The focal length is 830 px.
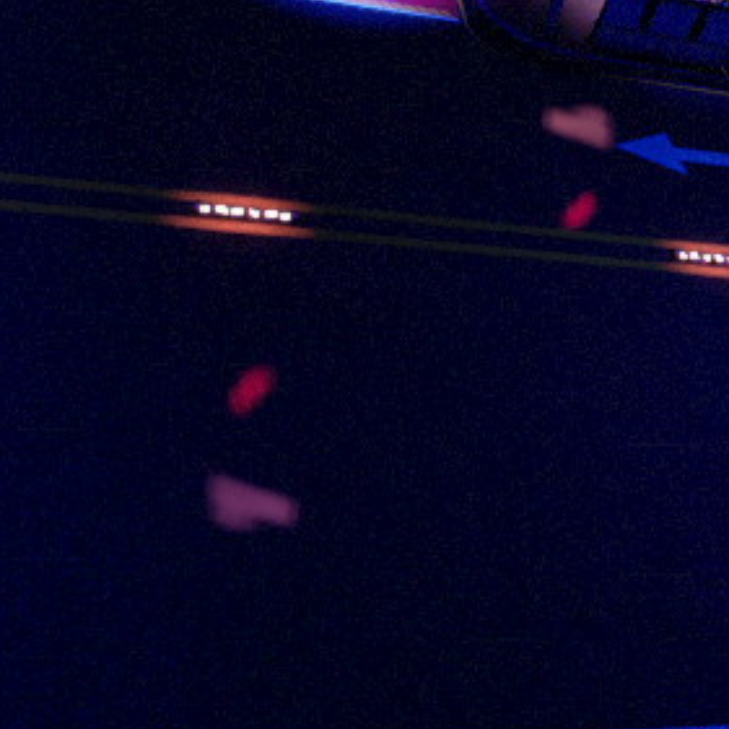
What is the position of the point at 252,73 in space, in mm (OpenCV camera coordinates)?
(-1594, -4289, 11984)

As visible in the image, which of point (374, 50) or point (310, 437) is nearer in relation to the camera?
point (310, 437)

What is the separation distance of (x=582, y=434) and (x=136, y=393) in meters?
4.43

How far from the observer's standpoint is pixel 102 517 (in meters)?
7.20

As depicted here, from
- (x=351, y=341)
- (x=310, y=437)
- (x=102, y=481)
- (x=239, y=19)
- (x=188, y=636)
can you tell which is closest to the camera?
(x=188, y=636)

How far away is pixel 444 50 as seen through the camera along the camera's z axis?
13.5 meters

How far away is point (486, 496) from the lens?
310 inches

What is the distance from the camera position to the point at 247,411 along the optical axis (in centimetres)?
810

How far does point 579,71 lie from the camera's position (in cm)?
1382

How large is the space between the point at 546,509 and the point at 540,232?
4.21 metres

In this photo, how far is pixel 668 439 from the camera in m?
8.66

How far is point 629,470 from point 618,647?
1.86 meters

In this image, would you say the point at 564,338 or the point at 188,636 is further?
the point at 564,338

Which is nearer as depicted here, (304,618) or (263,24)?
(304,618)

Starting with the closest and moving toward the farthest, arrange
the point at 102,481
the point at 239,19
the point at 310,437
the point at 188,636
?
the point at 188,636 → the point at 102,481 → the point at 310,437 → the point at 239,19

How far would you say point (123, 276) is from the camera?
8983 mm

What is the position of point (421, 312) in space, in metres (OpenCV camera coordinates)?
(0.68, -0.62, 9.33)

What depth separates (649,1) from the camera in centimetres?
1360

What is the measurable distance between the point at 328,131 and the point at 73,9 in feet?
14.5

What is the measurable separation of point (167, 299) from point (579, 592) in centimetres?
500

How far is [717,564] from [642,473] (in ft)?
3.57

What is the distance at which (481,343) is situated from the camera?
915cm

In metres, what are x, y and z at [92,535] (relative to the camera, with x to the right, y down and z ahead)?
(-2.15, 1.34, 7.08)
